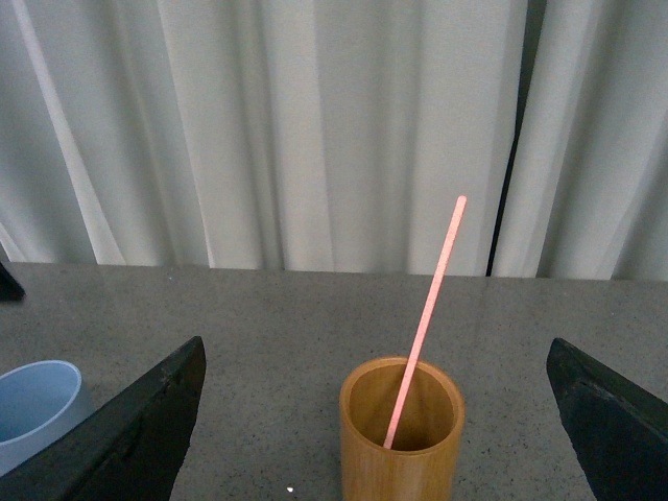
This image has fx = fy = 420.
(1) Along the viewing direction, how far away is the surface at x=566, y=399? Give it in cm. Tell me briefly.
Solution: Roughly 9.2 centimetres.
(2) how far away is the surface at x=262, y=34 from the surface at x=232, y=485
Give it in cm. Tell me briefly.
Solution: Roughly 50.3 centimetres in a straight line.
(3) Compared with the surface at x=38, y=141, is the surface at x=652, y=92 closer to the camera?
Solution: Yep
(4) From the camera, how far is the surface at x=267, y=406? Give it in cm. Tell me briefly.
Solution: Somewhere near 43.2 centimetres.
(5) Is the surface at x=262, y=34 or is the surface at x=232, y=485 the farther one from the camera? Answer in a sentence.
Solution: The surface at x=262, y=34 sits farther back.
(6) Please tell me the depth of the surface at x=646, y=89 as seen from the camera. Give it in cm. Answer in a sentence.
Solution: The depth is 48.8 centimetres.
